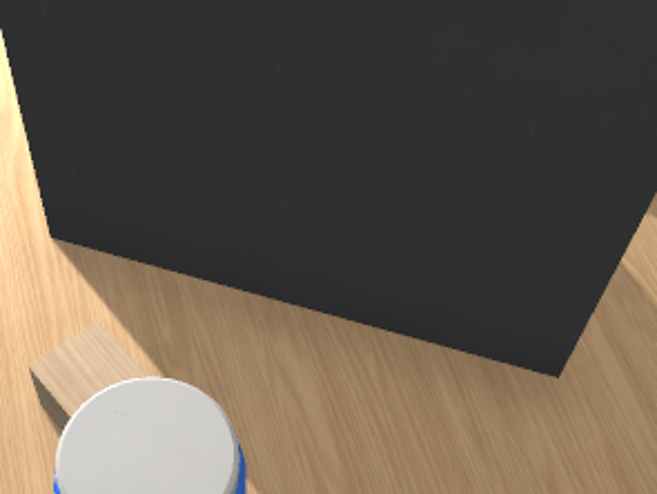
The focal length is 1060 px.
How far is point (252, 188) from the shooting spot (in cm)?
51.8

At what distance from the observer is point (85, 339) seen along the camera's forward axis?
1.701 ft

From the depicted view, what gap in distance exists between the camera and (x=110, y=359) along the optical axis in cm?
51.3

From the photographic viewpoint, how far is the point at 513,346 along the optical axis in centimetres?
56.2

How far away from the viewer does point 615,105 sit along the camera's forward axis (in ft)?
1.368

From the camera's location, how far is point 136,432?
40.2 centimetres

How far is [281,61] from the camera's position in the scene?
446 mm

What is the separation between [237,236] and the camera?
1.815ft
